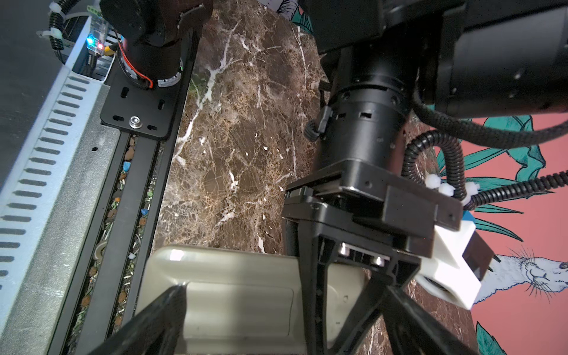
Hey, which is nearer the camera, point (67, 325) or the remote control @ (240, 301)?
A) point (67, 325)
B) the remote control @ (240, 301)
B

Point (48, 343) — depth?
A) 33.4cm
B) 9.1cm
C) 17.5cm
C

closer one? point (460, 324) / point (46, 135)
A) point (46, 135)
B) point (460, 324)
A

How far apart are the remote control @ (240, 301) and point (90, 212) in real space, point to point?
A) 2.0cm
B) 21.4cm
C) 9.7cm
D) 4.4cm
B

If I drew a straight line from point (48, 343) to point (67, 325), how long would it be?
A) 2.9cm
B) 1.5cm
B

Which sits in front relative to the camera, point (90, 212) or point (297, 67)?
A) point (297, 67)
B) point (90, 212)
B

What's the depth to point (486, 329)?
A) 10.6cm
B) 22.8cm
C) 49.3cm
C

